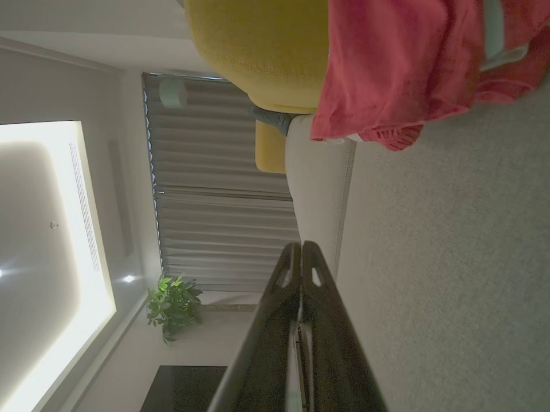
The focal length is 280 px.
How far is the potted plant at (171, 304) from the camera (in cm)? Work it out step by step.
Real size ≈ 71.1 cm
Opposite edges: (148, 321), (195, 288)
Size in pixels = √((195 - 148)² + (321 - 288)²) = 57 px
Distance from the camera = focal length × real size / size in pixels = 280 × 71.1 / 57 = 349.3 cm
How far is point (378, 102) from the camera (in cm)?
15.4
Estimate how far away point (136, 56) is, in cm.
226.0
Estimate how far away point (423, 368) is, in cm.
20.5
